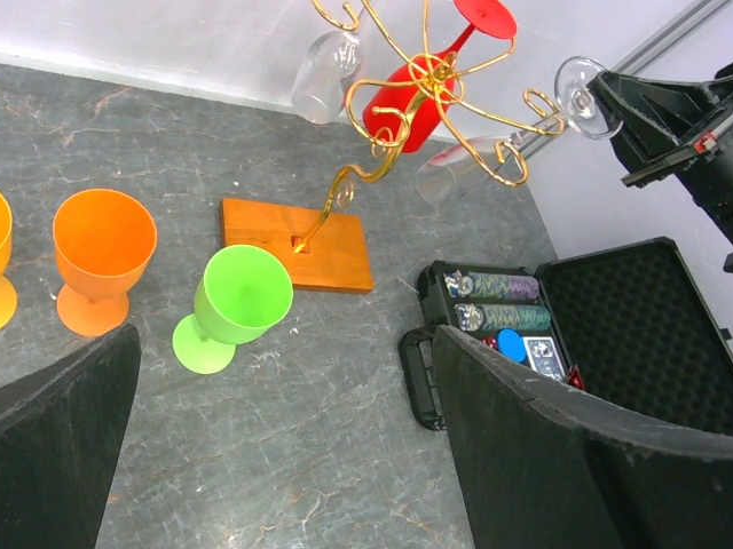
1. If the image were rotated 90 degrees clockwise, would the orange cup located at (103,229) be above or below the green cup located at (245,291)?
Above.
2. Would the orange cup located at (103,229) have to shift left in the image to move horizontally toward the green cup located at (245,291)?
No.
